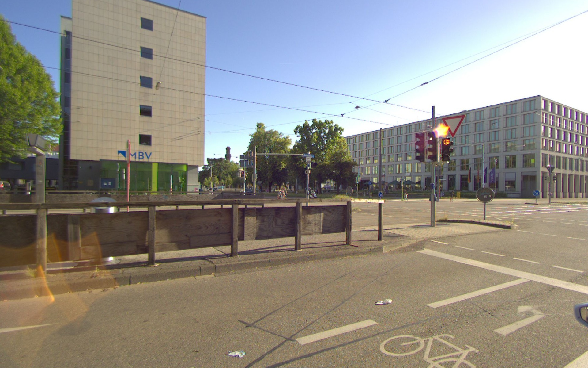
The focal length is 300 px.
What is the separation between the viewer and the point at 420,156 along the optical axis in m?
11.4

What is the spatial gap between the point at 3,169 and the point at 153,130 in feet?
130

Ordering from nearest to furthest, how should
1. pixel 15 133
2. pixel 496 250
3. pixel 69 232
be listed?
pixel 69 232
pixel 496 250
pixel 15 133

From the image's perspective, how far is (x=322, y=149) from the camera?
219 feet

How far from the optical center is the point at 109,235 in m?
4.78

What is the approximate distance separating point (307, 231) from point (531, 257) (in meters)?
4.99

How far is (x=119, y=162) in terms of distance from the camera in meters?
30.6

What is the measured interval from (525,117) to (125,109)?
83299mm

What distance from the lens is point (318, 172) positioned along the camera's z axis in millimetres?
67360

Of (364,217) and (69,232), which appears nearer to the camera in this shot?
(69,232)

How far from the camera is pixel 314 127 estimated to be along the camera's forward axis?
6836cm

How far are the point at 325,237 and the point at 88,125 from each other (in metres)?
35.1

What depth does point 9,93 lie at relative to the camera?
870 inches

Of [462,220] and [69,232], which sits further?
[462,220]

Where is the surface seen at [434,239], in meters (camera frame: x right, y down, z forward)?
(3.85, 1.43, 8.41)

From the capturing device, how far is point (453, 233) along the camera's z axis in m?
9.54

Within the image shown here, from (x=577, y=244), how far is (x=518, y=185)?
7946cm

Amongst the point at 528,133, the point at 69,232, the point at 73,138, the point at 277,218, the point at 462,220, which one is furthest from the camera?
the point at 528,133

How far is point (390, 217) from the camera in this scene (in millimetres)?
14560

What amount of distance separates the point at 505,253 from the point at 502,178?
83.5 meters

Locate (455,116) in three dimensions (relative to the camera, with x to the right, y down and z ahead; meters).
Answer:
(5.69, -2.38, 10.79)

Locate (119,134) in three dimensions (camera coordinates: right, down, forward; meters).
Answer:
(-20.15, -5.68, 34.44)

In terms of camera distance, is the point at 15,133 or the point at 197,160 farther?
the point at 197,160
